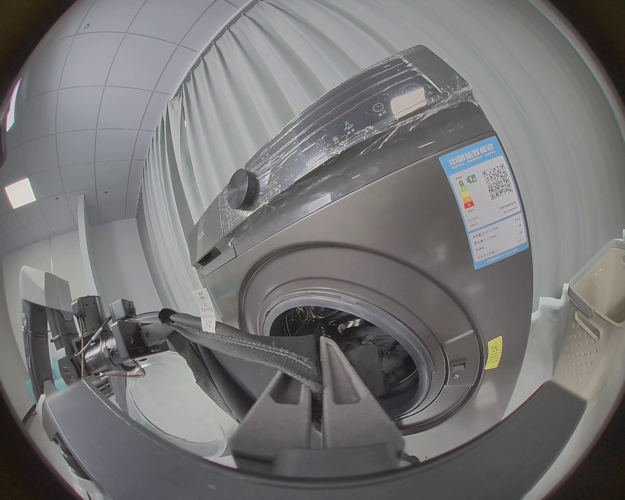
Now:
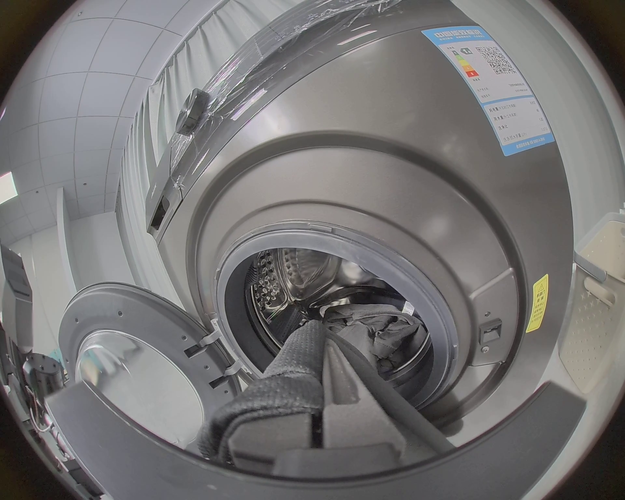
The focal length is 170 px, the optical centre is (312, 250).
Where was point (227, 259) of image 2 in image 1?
[276, 305]
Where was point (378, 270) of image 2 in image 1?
[381, 326]
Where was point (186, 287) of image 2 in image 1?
[234, 315]
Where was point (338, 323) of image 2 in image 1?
[354, 341]
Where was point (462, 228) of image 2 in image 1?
[436, 306]
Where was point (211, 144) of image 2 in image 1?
[263, 225]
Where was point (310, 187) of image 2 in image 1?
[341, 272]
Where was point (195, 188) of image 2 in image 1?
[248, 251]
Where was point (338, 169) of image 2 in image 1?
[360, 266]
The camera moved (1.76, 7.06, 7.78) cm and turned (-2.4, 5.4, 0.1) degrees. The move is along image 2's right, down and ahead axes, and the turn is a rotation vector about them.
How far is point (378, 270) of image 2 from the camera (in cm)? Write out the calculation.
Same point in image 1: (381, 326)
Lens distortion: too large to triangulate
Depth by eye: about 12.6 cm
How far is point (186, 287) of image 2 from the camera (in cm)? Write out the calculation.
Same point in image 1: (234, 315)
Lens distortion: too large to triangulate
Depth by eye: about 28.3 cm
